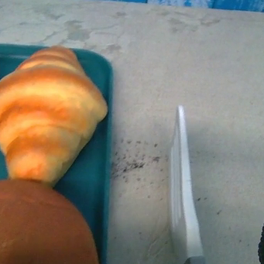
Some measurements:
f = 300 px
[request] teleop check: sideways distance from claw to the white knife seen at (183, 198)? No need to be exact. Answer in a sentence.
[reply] The off-center distance of the white knife seen at (183, 198) from the gripper centerline is 36 millimetres right.
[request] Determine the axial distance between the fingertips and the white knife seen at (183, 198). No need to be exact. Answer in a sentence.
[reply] Ignoring sideways offset, the white knife seen at (183, 198) is ahead of the fingertips along the approach axis by 50 millimetres.
